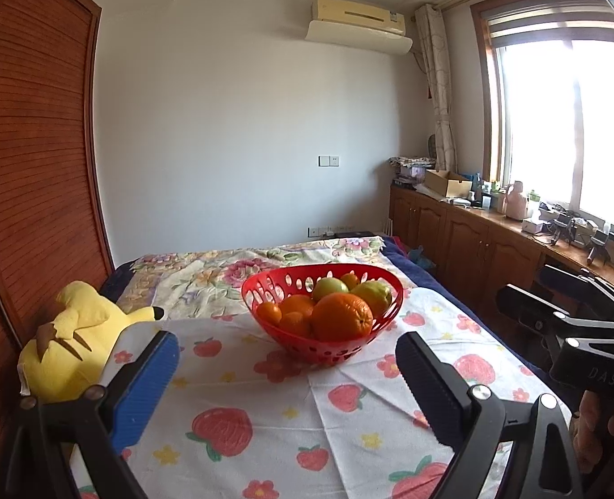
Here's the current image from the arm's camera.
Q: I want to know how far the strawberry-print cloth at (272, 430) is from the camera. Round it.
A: about 11 in
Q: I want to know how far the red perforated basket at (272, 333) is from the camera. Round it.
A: about 13 in
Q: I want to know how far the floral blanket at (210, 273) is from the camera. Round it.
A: about 48 in
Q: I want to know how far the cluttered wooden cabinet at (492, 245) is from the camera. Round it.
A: about 51 in
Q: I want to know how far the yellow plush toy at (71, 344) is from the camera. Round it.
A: about 16 in
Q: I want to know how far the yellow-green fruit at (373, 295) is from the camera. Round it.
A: about 15 in
